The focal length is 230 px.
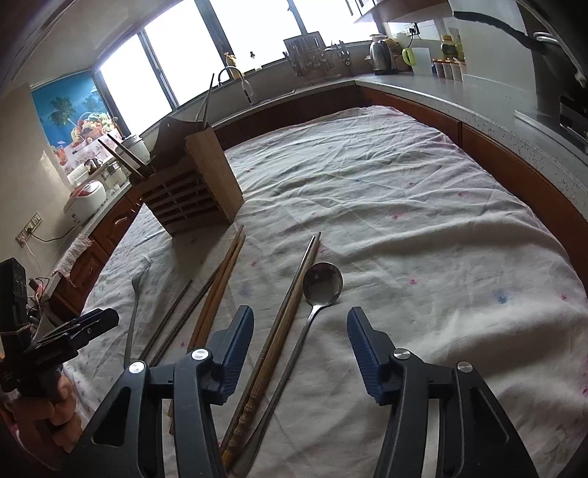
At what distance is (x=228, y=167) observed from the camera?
297 mm

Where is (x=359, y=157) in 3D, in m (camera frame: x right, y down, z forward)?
(0.092, -0.140, 0.308)

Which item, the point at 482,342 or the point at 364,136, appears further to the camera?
the point at 364,136

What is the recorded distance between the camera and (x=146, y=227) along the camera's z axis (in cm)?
43.4

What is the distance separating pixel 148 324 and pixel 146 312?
0.075 feet

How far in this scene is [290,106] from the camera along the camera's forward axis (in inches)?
39.67

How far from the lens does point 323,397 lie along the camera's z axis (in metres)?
0.118

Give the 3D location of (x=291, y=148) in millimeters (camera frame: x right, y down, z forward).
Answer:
(-13, -208, 425)

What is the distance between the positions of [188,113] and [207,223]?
175.3 cm

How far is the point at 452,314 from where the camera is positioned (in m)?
0.122

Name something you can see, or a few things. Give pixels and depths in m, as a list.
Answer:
- spoon (322,285): 0.171 m

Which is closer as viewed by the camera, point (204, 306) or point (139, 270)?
point (204, 306)

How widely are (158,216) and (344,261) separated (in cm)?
29.6

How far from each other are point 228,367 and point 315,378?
76mm

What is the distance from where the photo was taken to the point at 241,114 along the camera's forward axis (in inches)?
40.64

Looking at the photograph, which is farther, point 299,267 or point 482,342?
point 299,267

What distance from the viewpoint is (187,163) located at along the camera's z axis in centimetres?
23.3

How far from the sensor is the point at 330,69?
3.647ft
